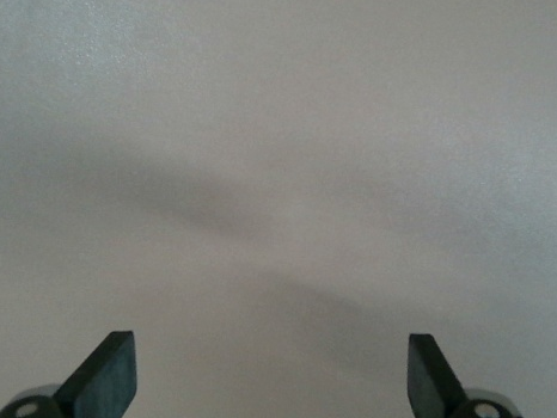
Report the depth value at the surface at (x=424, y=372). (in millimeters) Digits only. 130
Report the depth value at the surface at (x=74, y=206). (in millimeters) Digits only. 260
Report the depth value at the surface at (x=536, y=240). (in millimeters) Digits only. 264
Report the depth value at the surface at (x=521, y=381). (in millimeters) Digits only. 284
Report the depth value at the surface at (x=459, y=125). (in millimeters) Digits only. 249
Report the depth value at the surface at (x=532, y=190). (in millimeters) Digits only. 257
